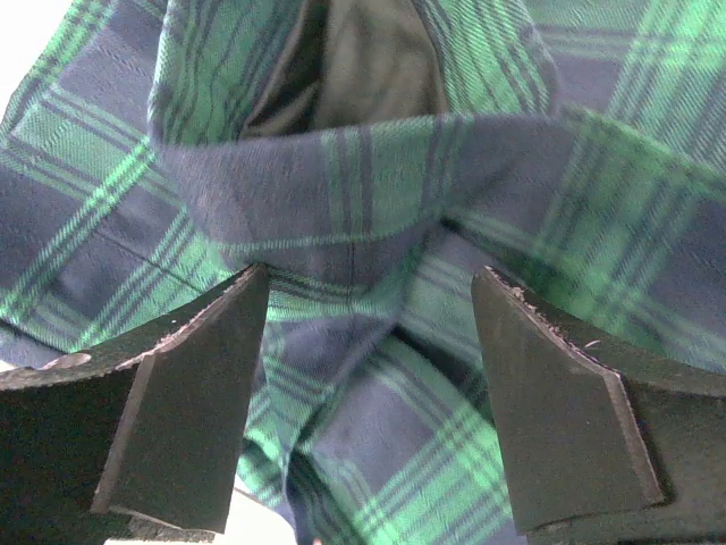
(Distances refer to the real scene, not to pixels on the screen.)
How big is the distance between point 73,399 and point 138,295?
14.0 centimetres

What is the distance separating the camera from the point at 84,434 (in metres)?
0.064

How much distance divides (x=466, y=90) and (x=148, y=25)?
0.124 meters

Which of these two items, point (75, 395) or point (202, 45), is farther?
point (202, 45)

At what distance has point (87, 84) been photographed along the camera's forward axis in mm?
172

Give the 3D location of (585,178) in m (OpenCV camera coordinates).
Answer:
(0.074, -0.034, 0.152)

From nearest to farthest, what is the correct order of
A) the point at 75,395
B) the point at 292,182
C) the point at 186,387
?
the point at 75,395
the point at 186,387
the point at 292,182

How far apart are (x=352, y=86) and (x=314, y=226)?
5.1cm

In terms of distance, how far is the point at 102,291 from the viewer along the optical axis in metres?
0.188

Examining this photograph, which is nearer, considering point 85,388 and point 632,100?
point 85,388

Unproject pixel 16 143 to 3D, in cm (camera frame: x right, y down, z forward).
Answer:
(-14.1, -5.3, 17.3)

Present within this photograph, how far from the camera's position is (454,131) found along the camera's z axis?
0.134 m

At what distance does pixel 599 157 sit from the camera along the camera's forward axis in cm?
15.0

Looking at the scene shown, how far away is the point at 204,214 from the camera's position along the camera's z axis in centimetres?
14.3

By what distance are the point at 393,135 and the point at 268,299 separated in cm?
6.6

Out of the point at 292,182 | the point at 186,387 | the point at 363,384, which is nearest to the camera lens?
the point at 186,387

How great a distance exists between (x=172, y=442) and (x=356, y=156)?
90mm

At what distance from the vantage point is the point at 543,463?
0.097 meters

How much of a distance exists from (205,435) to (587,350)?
0.280ft

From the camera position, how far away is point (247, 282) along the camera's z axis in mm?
130

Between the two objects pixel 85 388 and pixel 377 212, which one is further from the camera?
pixel 377 212

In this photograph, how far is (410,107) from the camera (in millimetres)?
151

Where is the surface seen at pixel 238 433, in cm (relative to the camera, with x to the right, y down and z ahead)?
(-3.7, 4.4, 12.4)
